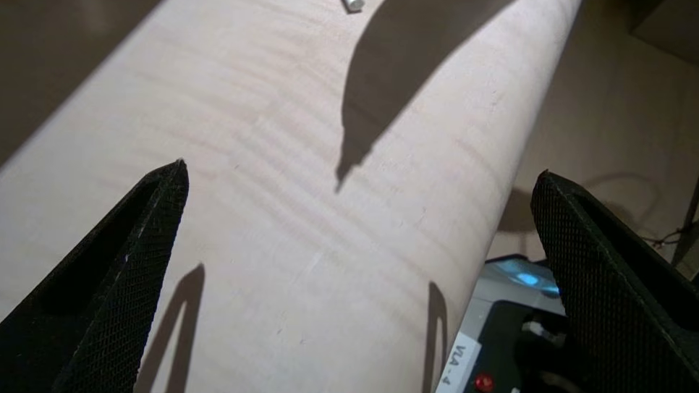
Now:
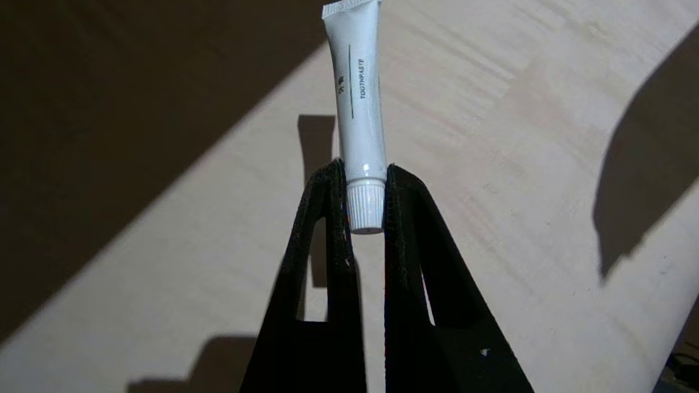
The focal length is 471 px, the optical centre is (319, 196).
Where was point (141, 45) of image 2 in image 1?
out of view
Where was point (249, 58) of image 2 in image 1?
out of view
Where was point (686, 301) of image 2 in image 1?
[515, 124]
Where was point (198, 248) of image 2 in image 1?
[102, 137]
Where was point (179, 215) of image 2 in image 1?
[82, 115]
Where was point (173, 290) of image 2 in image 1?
[85, 171]
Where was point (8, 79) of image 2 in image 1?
out of view
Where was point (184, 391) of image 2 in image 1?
hidden
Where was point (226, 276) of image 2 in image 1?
[129, 155]
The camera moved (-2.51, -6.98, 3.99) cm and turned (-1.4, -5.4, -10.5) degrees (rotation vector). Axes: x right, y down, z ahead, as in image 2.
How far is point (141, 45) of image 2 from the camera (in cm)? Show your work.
Same point in image 1: out of view, so can't triangulate
Estimated depth ~ 21.8 cm
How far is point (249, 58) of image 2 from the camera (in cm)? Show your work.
Same point in image 1: out of view, so can't triangulate
Estimated depth ~ 22.1 cm
